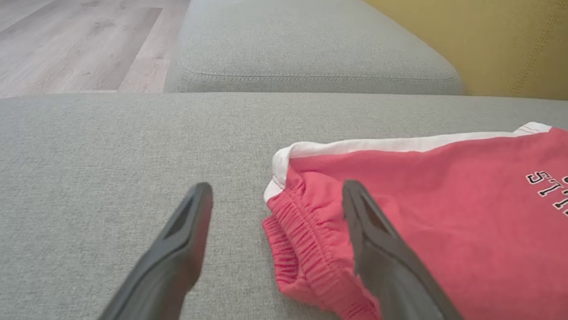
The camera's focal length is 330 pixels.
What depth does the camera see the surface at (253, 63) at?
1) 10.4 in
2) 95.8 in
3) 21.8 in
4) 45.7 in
3
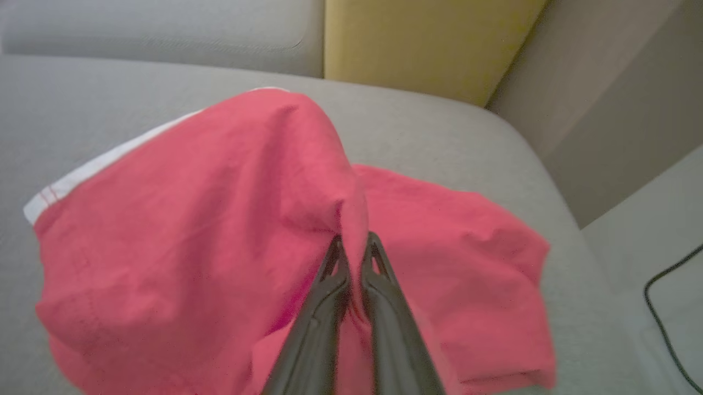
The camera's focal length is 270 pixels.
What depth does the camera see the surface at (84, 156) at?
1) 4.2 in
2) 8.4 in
2
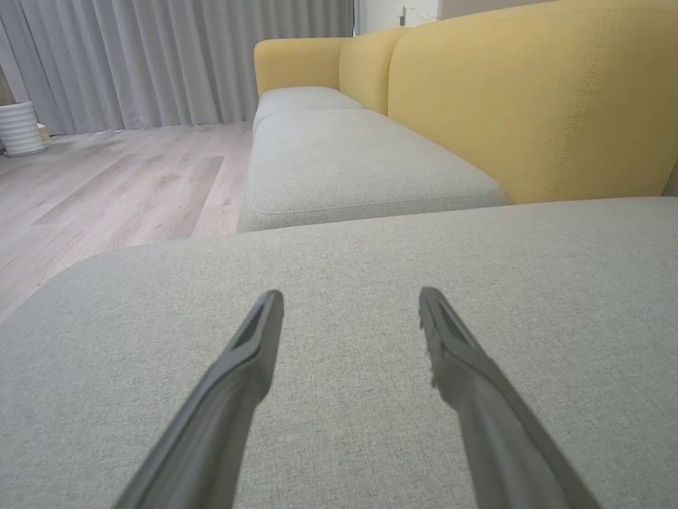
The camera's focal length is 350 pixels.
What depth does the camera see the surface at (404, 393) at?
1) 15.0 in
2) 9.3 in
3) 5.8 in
2
